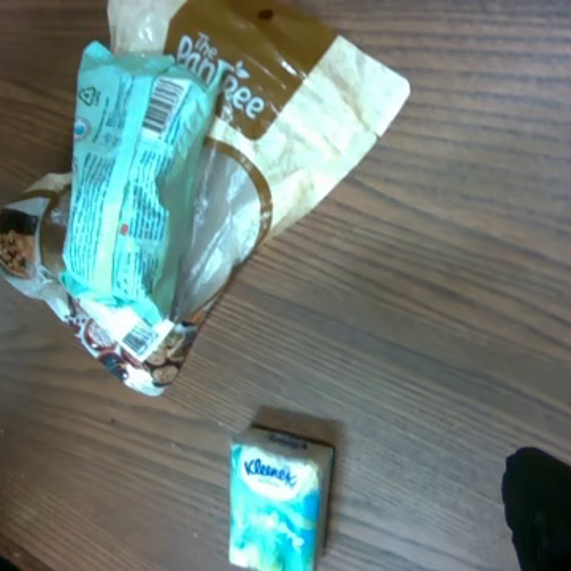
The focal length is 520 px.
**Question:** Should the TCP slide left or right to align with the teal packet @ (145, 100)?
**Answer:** left

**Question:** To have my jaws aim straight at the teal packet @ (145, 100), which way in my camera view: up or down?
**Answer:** up

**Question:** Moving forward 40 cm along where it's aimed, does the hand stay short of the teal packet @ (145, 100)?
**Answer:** nope

